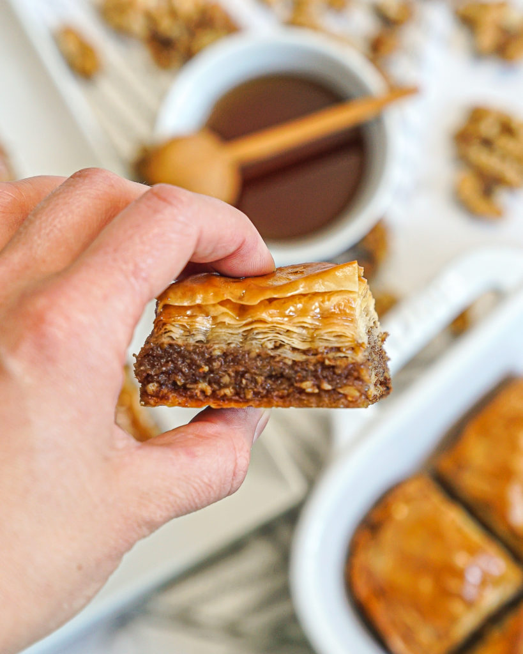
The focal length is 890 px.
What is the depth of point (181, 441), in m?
0.237
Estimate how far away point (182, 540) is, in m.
0.342
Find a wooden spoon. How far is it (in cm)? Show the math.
Location: (228, 156)
Edge pixels: (144, 180), (415, 91)
Size in the image = √((415 − 144)² + (180 − 91)²) = 285 px
Actual size ≈ 11.6 cm
Distance from the camera = focal length × actual size ÷ size in the image = 890 × 11.6 ÷ 285 = 36.2 cm
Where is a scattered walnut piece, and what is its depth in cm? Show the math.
Location: (133, 411)
Edge pixels: (125, 366), (143, 440)
Size in the image = √((143 − 125)² + (440 − 366)²) = 76 px
Actual size ≈ 3.0 cm
Distance from the camera = focal length × actual size ÷ size in the image = 890 × 3.0 ÷ 76 = 35.1 cm
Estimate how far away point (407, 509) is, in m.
0.360
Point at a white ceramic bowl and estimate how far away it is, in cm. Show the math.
Location: (318, 67)
Edge pixels: (218, 42), (384, 211)
Size in the image = √((384 − 218)² + (211 − 42)²) = 237 px
Actual size ≈ 9.7 cm
Distance from the camera = focal length × actual size ÷ size in the image = 890 × 9.7 ÷ 237 = 36.4 cm
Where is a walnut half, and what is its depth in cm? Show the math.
Location: (77, 52)
Edge pixels: (60, 28), (94, 75)
Size in the image = √((94 − 60)² + (75 − 28)²) = 58 px
Actual size ≈ 2.5 cm
Distance from the camera = focal length × actual size ÷ size in the image = 890 × 2.5 ÷ 58 = 38.4 cm
